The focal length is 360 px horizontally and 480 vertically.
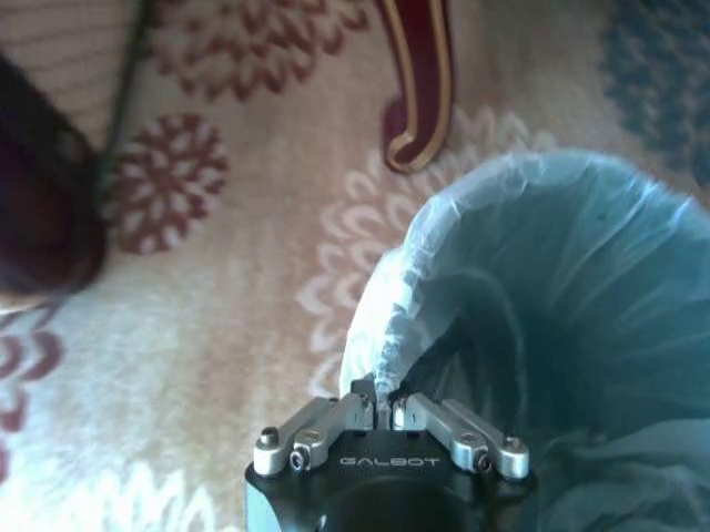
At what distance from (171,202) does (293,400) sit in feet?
1.207

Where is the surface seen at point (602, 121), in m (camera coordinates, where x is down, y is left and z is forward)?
(-0.187, -0.407, 0.603)

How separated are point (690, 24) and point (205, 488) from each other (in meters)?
1.030

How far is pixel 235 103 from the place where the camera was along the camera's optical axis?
0.714m

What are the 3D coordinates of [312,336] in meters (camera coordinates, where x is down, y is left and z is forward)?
(0.074, 0.071, 0.528)

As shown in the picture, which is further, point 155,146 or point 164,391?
point 155,146

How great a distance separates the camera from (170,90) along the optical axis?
735mm

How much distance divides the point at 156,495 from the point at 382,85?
63.6 centimetres

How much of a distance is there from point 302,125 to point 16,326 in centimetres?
52.9

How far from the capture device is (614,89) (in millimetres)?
629

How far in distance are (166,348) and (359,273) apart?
30.5 cm

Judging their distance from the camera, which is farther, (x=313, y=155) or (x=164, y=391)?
(x=313, y=155)

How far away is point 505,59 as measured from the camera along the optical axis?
0.702m

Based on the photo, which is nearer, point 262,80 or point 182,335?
point 182,335

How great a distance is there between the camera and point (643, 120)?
60.0 centimetres

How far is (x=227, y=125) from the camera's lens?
69.5 centimetres

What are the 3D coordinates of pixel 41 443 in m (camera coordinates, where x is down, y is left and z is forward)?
(0.186, 0.453, 0.508)

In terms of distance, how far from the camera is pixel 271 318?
0.550 metres

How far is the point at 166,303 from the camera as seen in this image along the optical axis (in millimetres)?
573

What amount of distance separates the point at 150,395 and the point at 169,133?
386 millimetres

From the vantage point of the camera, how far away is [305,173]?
643 millimetres
